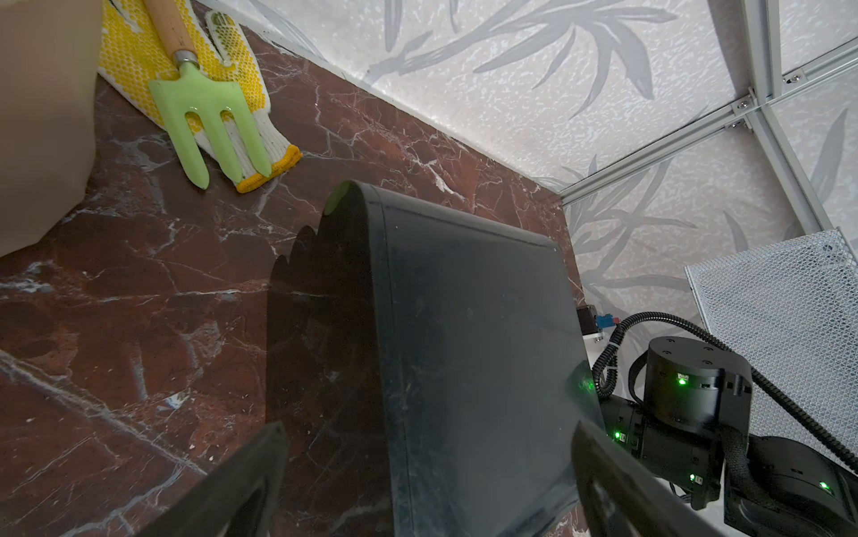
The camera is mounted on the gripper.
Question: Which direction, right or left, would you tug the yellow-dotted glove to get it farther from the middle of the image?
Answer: Left.

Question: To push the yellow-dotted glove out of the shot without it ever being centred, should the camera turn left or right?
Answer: Right.

